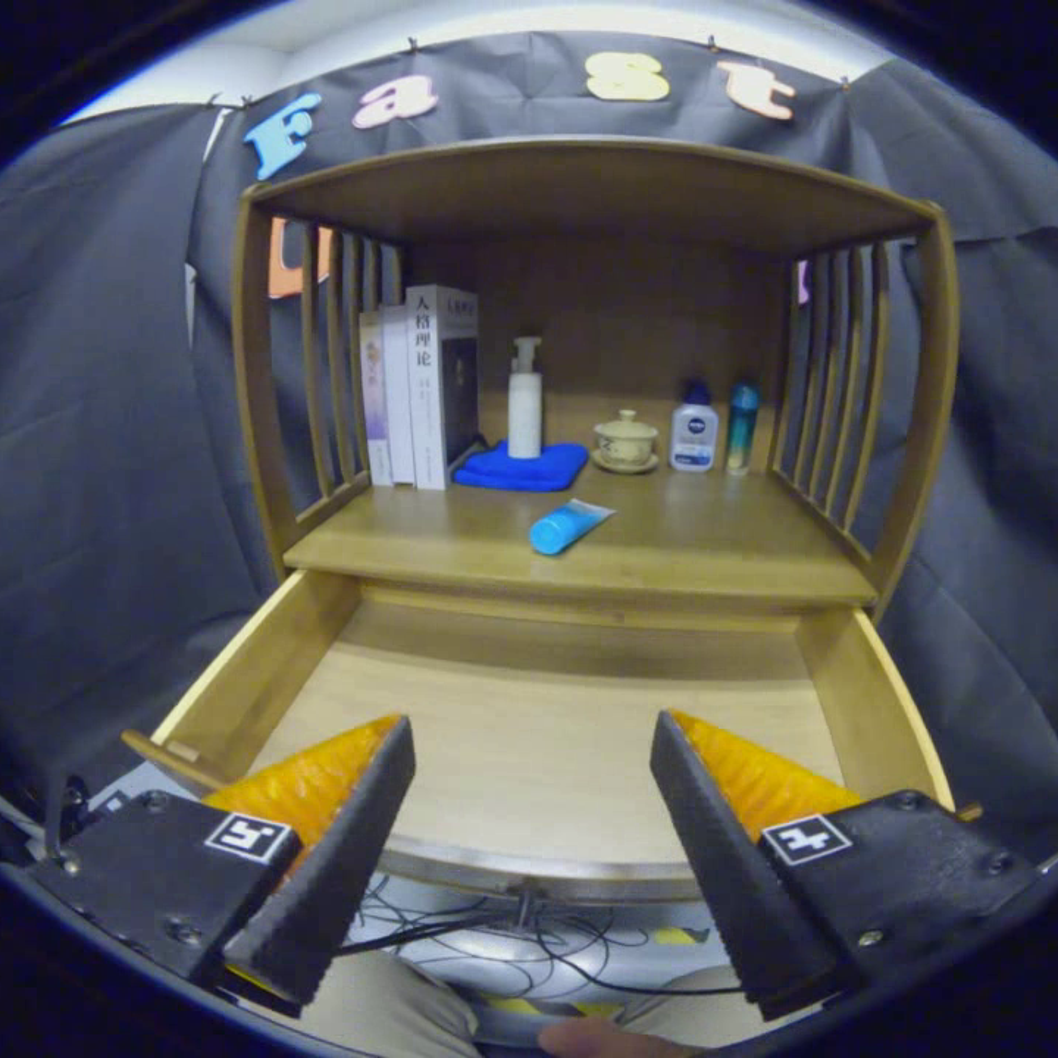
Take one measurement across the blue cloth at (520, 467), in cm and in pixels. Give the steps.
Actual size ≈ 14.2 cm
Edges: (460, 466), (581, 468)
Size in the image = sqrt((581 - 460)^2 + (468 - 466)^2) = 121 px
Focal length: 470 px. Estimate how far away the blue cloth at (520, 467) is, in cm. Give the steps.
Distance from the camera = focal length * actual size / size in the image = 470 * 14.2 / 121 = 55.2 cm
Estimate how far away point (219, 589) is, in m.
1.05
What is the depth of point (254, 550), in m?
1.06
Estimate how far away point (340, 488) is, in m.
0.48
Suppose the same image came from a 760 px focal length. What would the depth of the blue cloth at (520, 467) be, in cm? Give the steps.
Distance from the camera = focal length * actual size / size in the image = 760 * 14.2 / 121 = 89.2 cm
